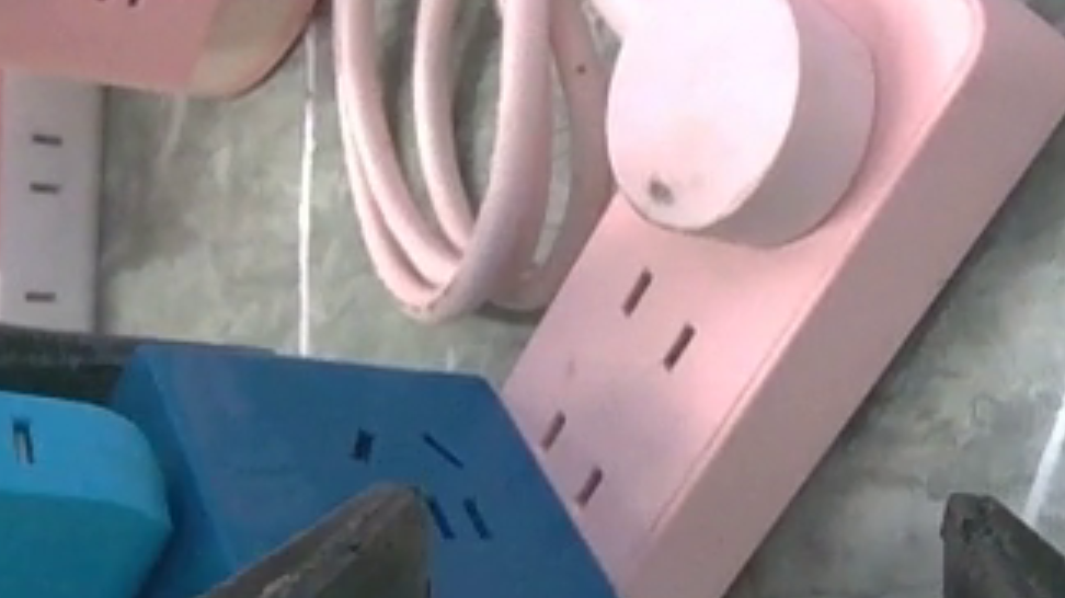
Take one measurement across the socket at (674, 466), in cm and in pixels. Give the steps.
Actual size ≈ 4.7 cm
Edges: (520, 359), (768, 532)
Apparent size = √((768 − 520)² + (532 − 359)²) = 302 px
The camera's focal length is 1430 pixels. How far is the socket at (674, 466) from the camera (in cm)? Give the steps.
Depth = focal length × actual size ÷ apparent size = 1430 × 4.7 ÷ 302 = 22.3 cm
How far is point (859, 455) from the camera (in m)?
0.22
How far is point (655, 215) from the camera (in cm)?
18.7
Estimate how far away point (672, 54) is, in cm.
18.3
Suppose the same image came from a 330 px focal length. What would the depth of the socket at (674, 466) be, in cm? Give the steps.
Depth = focal length × actual size ÷ apparent size = 330 × 4.7 ÷ 302 = 5.1 cm
